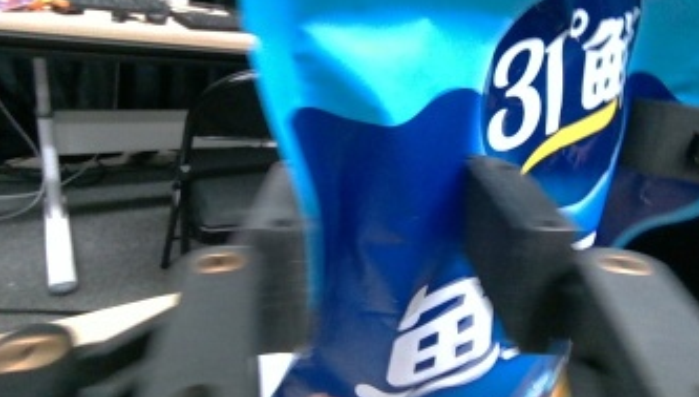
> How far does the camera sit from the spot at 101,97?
178.9 centimetres
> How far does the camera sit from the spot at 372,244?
9.5 centimetres
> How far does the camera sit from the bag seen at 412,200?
9.4 centimetres
